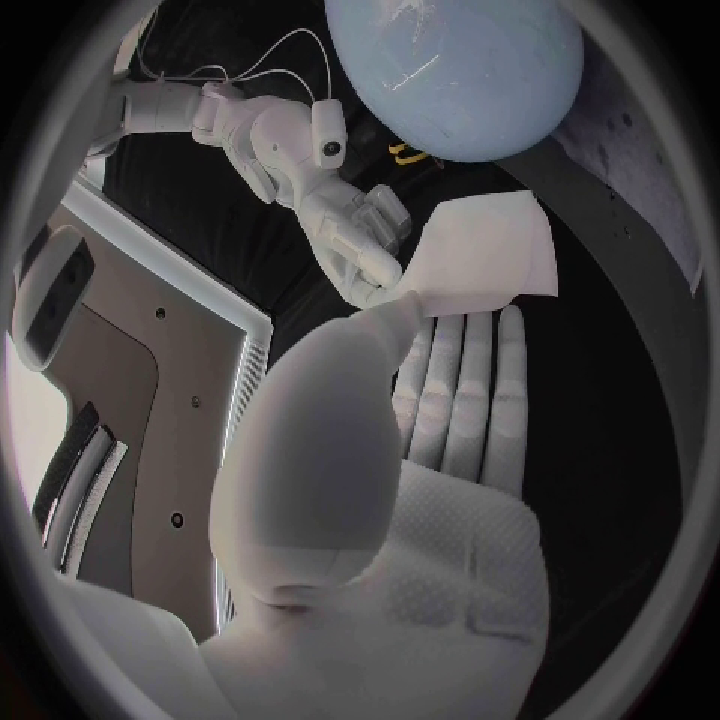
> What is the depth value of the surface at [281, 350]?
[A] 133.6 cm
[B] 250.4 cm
[A]
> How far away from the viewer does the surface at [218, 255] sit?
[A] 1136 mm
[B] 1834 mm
[A]
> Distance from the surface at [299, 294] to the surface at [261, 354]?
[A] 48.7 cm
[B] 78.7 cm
[A]
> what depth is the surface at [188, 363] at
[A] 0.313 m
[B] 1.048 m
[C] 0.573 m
[B]
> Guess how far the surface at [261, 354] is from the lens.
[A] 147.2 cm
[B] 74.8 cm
[A]
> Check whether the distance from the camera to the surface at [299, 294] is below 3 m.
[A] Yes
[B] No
[A]
